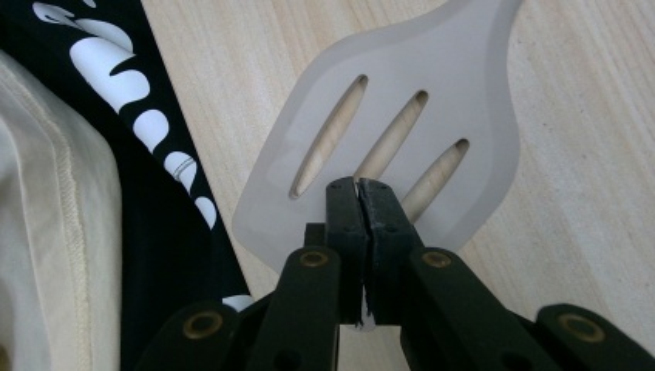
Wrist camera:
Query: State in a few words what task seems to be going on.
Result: Possibly picking up or handling a spatula.
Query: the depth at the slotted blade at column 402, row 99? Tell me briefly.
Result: Approximately 113mm.
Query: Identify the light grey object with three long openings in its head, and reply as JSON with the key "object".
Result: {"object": "slotted spatula"}
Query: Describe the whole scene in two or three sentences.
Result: A black gripper with its jaws closed together reaches in from the bottom edge, over a light grey slotted spatula lying on a pale wood-grain surface. On the left are a black fabric with white printed shapes and a cream-coloured cloth with a visible seam.
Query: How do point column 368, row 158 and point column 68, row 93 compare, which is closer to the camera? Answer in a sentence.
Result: I'd say point column 368, row 158.
